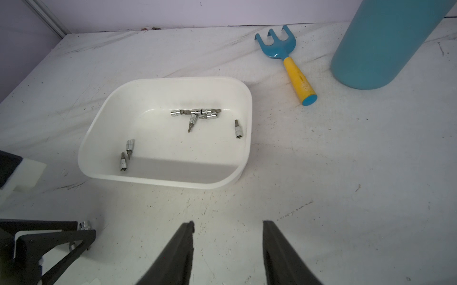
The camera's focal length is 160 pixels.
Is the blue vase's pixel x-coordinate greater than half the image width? Yes
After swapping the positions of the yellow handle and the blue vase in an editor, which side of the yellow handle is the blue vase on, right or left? Left
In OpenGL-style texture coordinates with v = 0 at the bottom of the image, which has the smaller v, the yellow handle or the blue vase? The yellow handle
